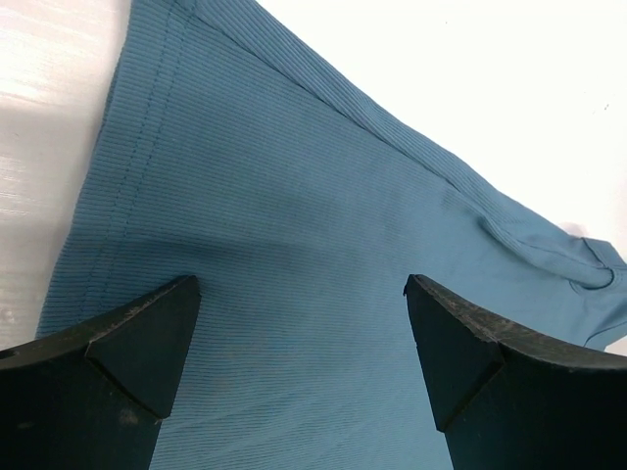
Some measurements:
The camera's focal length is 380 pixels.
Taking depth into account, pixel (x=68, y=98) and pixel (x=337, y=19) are 0.11 m apart.
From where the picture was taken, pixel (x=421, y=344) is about 0.13 m away.
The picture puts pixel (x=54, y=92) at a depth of 0.12 m.
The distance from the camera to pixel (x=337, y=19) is 0.16 m.
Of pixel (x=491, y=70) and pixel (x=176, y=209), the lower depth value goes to pixel (x=176, y=209).
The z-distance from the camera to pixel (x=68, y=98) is 0.12 m.
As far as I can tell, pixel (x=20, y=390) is 0.06 m from the camera.
